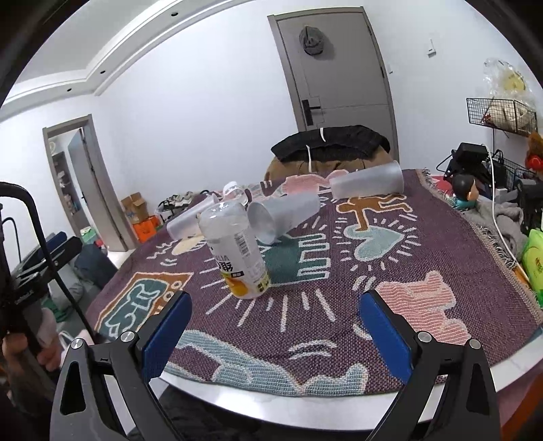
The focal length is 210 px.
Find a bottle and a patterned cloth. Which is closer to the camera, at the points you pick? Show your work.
Bottle: pixel (230, 239), depth: about 24.0 cm
Patterned cloth: pixel (300, 339), depth: about 21.1 cm
Comparison: 21.1 < 24.0
Answer: patterned cloth
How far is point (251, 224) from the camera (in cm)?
42.1
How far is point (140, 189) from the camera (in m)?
2.278
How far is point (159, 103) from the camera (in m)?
1.667
